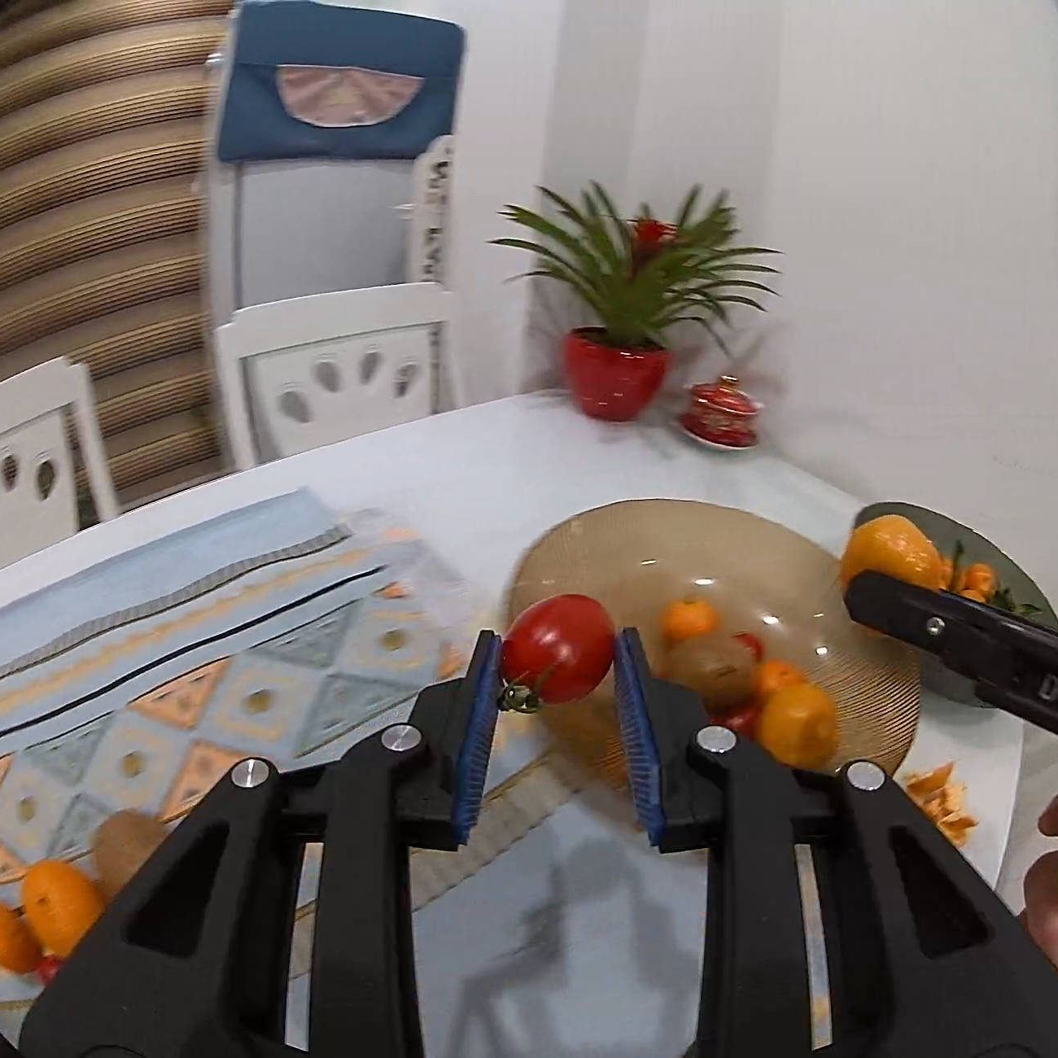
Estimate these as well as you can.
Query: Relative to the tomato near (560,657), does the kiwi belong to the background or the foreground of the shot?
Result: the background
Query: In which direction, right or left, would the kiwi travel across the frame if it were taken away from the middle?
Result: right
